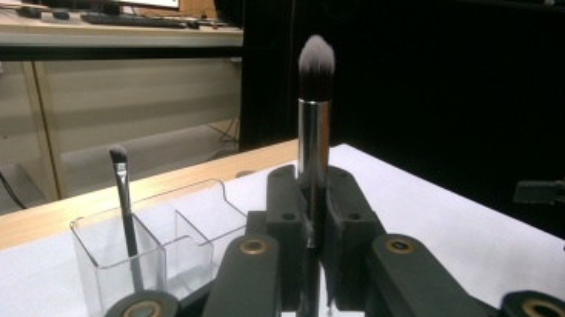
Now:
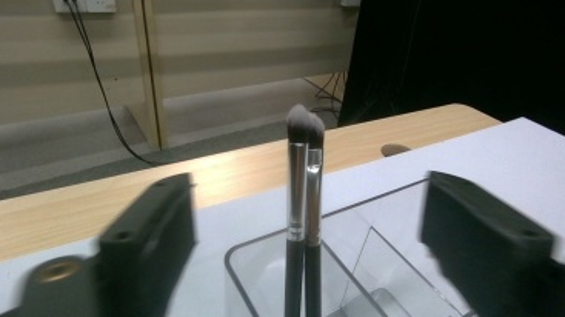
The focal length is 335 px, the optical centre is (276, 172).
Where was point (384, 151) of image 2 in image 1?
[237, 175]
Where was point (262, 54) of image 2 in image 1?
[161, 106]
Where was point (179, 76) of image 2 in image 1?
[77, 130]
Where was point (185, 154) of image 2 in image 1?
hidden
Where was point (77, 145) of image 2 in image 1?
out of view
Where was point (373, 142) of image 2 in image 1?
[232, 170]
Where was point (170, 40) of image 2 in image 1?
[64, 97]
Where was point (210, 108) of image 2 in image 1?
hidden
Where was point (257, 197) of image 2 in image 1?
hidden
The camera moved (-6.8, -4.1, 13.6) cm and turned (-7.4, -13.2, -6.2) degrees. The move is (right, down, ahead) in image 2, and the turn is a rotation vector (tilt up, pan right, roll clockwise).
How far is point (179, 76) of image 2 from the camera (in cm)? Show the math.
In image 1: (77, 130)
Lens distortion: small
With the camera's turn undone = (77, 130) rotated by (7.4, 13.2, 6.2) degrees = (174, 75)
Shift in x = 174 - 179 = -5 px, too small to triangulate
Estimated depth ≈ 134.9 cm
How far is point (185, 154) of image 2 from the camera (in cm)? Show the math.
In image 1: hidden, so can't triangulate
Estimated depth ≈ 152.2 cm
